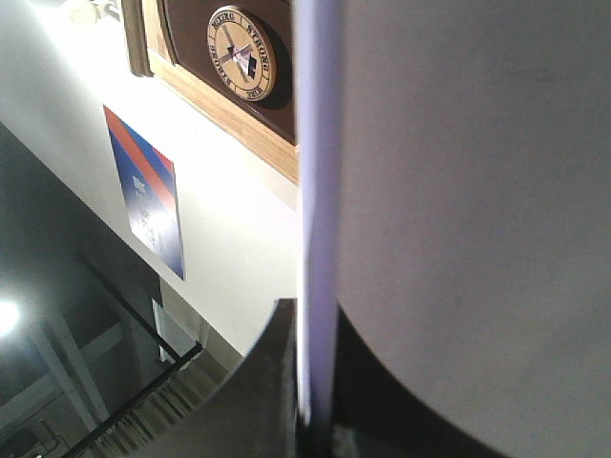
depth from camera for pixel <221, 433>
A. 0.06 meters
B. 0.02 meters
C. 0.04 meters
A
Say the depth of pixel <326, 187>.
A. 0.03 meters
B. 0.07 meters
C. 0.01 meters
B
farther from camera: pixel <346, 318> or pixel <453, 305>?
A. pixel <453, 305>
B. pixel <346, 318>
A
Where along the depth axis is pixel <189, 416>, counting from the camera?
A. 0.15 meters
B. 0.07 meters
B
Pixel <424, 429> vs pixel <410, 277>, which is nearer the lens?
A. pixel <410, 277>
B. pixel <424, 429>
B
